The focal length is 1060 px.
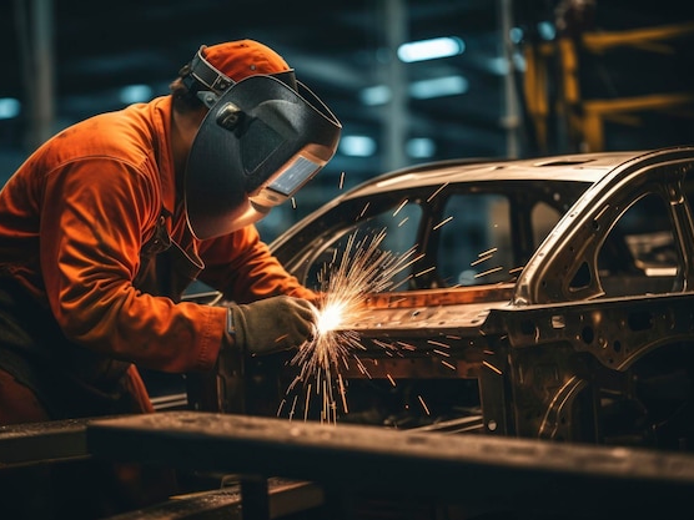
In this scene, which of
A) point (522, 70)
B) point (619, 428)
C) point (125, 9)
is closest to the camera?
point (619, 428)

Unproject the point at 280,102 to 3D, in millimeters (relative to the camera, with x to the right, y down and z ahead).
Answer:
(-212, -500, 3377)

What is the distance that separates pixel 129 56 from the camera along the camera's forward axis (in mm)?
18911

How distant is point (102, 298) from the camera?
297 centimetres

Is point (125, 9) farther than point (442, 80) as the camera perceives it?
No

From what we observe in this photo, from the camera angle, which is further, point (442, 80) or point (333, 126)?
point (442, 80)

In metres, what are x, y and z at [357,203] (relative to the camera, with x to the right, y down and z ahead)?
(0.05, -0.24, 4.60)

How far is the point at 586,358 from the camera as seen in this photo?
10.7 feet

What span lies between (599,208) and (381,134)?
73.7 feet

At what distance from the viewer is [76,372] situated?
3.40 m

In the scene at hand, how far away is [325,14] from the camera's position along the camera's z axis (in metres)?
15.2

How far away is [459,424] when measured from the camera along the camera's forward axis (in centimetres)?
358

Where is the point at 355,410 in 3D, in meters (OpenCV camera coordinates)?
(0.03, 0.62, 4.37)

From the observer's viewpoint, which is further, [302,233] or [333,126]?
[302,233]

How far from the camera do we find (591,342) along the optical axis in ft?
10.6

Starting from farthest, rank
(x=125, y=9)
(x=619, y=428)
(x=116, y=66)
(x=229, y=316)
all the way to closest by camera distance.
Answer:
(x=116, y=66)
(x=125, y=9)
(x=619, y=428)
(x=229, y=316)

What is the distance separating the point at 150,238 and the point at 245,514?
1.21m

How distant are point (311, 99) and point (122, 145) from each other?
2.51 feet

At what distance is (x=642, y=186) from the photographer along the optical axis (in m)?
3.69

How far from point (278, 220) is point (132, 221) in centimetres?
2038

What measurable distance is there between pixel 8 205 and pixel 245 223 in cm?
78

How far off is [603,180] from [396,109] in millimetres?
10152

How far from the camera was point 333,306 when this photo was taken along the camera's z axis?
381 centimetres
